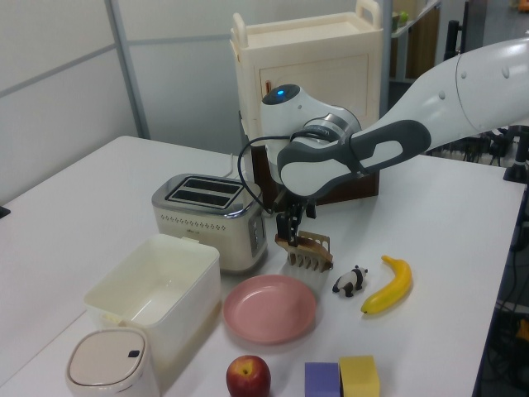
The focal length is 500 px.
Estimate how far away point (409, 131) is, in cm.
68.3
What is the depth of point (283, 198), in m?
0.999
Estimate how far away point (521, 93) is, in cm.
60.6
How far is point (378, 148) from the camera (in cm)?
71.2
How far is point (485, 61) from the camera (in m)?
0.630
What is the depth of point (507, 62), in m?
0.610
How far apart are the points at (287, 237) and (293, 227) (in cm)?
2.9
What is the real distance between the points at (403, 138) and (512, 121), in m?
0.136
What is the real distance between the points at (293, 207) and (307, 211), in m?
0.118
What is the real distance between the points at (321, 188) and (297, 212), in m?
0.229
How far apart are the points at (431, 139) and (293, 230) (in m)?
0.406
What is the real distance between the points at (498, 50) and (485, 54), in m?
0.015
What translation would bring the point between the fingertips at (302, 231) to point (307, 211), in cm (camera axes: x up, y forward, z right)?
4.3, 1.7, 1.2
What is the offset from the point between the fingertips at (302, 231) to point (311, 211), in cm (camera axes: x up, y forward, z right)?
4.3, 1.2, 1.9
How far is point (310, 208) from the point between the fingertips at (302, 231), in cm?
5.2
